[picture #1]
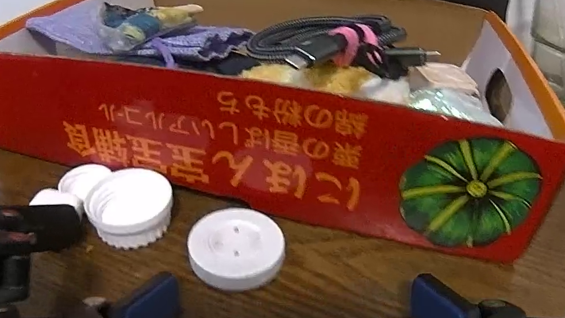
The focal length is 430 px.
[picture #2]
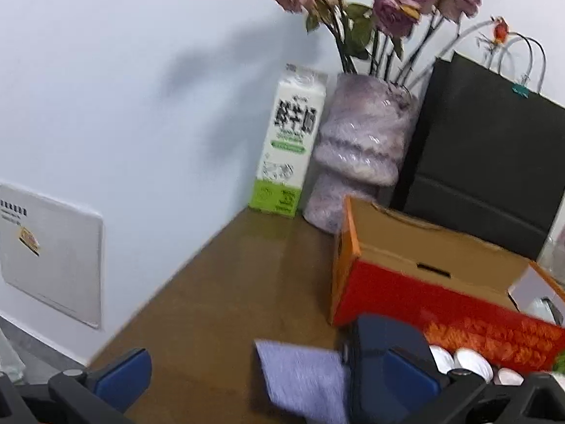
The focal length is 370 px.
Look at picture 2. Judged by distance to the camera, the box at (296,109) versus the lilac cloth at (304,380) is farther.
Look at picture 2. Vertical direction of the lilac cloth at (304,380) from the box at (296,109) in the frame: down
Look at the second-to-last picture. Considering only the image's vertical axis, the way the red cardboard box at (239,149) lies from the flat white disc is up.
